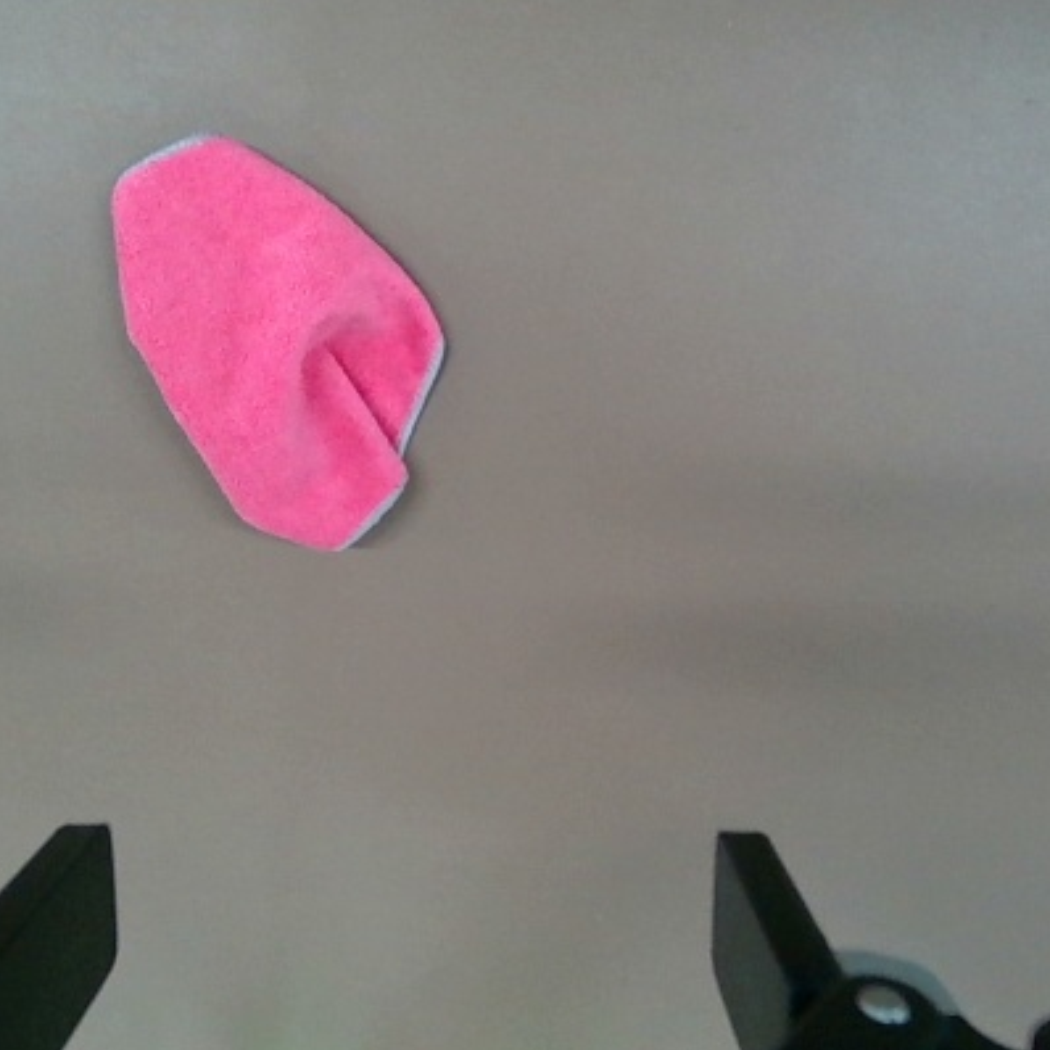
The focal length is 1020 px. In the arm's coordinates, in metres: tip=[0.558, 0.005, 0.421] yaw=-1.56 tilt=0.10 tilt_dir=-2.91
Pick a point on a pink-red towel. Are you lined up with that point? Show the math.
Pink-red towel: at (288, 344)
Going straight down, the gripper lands at: (449, 431)
Error right in the image ≈ -0.080 m
Error up in the image ≈ 0.053 m
Image right, in the arm's axes = (cos(yaw), sin(yaw)) = (cos(-1.56), sin(-1.56)) = (0.011, -1.000)
Image up, in the arm's axes = (-sin(yaw), cos(yaw)) = (1.000, 0.011)
Move = error right × image right + error up × image up = -0.080 × (0.011, -1.000) + 0.053 × (1.000, 0.011) = (0.052, 0.081) m
Target = tip + move = (0.558, 0.005) + (0.052, 0.081) = (0.610, 0.086) m
Distance to move = √(0.052² + 0.081²) = 0.096 m
Lined up (within 0.02 m)? 0.096 ≥ 0.02, so no
